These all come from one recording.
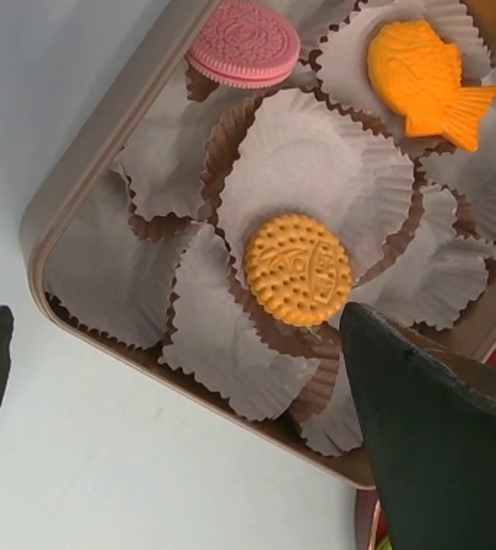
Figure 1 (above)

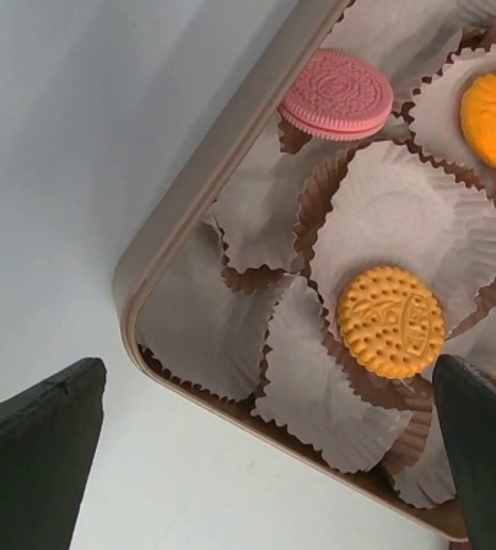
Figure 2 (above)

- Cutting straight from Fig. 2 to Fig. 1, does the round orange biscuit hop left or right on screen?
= left
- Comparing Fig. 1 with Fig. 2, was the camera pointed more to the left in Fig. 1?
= no
